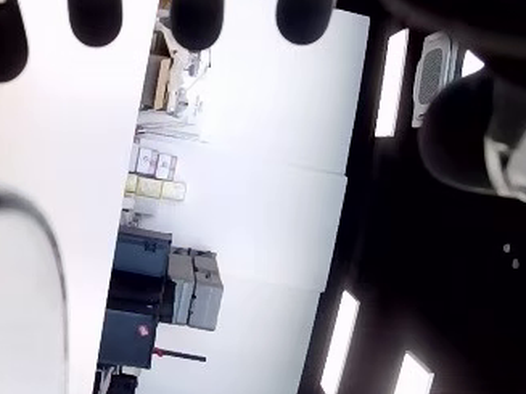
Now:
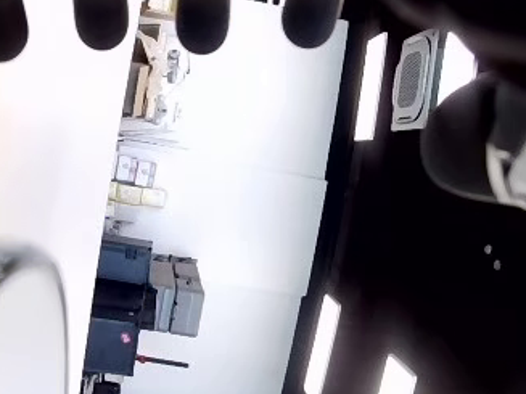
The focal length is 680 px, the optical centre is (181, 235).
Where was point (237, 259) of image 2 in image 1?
[256, 254]
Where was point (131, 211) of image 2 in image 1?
[150, 204]
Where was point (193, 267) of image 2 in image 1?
[213, 261]
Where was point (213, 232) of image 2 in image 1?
[232, 226]
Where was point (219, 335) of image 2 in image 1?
[237, 329]
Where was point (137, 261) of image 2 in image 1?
[156, 254]
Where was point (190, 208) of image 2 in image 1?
[210, 202]
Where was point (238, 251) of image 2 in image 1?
[258, 246]
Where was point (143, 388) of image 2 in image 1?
[160, 381]
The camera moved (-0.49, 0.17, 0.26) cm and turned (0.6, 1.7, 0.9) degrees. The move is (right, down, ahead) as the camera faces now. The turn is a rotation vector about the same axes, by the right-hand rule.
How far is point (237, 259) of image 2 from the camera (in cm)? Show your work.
In image 1: (256, 254)
Lens distortion: small
With the camera's turn undone = (256, 254) rotated by (-0.6, -1.7, -0.9) degrees = (236, 260)
Disparity in x = 236 - 237 = -1 px, too small to triangulate
Estimated depth ≈ 439.0 cm
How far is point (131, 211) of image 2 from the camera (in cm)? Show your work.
In image 1: (150, 204)
Lens distortion: small
With the camera's turn undone = (150, 204) rotated by (-0.6, -1.7, -0.9) degrees = (129, 212)
Disparity in x = 129 - 131 = -2 px, too small to triangulate
Estimated depth ≈ 431.9 cm
